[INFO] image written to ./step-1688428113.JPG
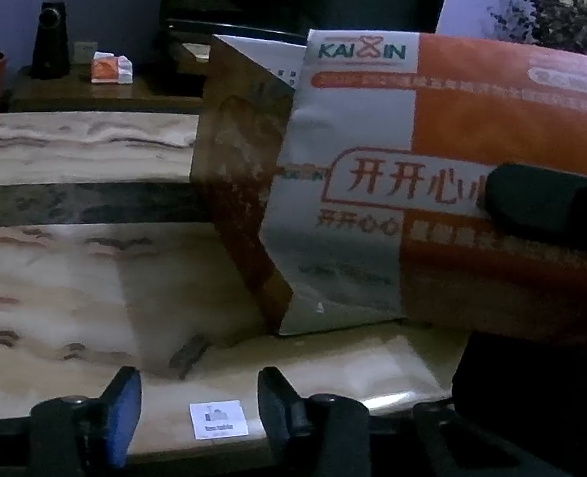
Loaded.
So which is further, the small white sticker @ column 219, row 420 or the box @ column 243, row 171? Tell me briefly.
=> The box, I'd say.
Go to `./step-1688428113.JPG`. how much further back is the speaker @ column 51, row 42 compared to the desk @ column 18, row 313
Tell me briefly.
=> Close to 88.7 centimeters.
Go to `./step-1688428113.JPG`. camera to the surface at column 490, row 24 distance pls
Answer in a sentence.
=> I'd estimate 212.0 centimeters.
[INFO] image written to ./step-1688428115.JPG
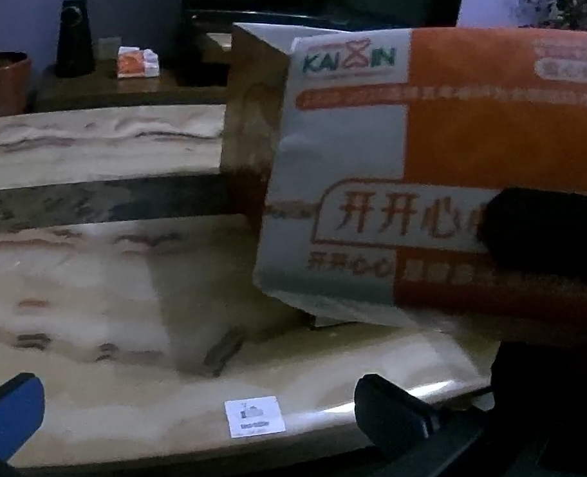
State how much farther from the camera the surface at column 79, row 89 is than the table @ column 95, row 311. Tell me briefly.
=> 85.0 centimeters, approximately.
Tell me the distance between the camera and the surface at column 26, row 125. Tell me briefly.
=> Close to 70.8 centimeters.
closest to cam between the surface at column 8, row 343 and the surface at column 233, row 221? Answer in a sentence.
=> The surface at column 8, row 343 is the nearer one.
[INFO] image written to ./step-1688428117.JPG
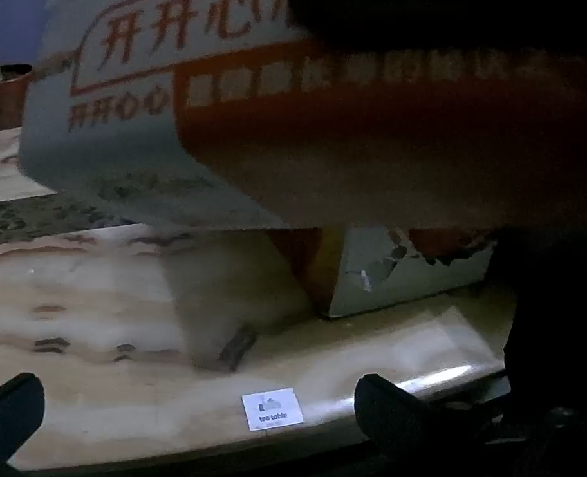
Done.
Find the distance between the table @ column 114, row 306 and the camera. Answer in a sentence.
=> Its depth is about 41.8 centimeters.
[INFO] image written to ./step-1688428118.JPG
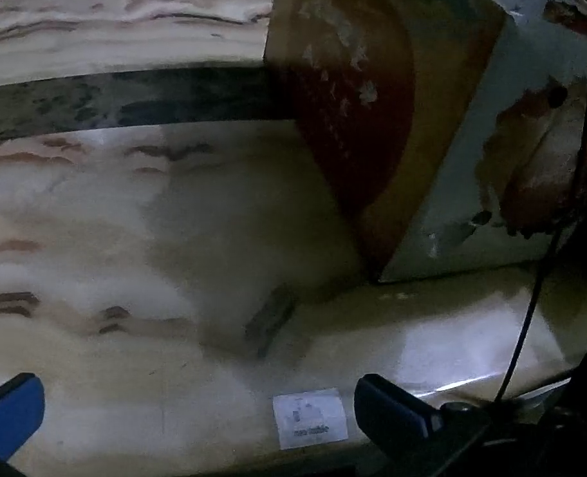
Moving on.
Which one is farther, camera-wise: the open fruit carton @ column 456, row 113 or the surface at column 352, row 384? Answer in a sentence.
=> The surface at column 352, row 384 is the farther one.
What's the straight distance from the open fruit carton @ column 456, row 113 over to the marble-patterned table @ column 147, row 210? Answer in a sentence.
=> I'd say 22.3 centimeters.
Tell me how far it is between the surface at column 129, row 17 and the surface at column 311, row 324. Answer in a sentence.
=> I'd say 47.6 centimeters.
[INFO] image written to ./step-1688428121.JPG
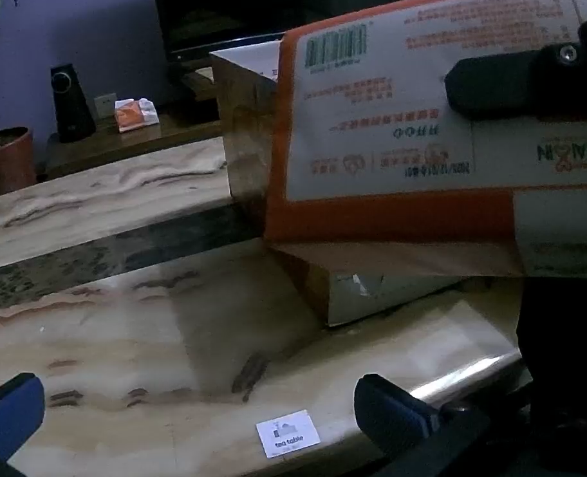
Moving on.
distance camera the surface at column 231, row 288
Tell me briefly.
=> Depth: 50.1 centimeters.
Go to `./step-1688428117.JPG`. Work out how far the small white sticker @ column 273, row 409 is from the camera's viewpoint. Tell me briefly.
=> 35.1 centimeters.
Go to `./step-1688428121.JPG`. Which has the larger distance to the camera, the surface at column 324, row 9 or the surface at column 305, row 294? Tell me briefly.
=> The surface at column 324, row 9, I'd say.
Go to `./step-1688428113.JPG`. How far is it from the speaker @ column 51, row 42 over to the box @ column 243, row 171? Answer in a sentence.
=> It comes to 115.9 centimeters.
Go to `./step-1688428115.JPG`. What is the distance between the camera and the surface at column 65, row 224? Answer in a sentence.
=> That's 50.0 centimeters.
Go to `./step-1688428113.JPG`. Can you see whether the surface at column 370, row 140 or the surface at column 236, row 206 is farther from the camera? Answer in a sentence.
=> The more distant is the surface at column 236, row 206.
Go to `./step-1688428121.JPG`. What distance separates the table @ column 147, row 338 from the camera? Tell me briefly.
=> Roughly 43.8 centimeters from the viewpoint.
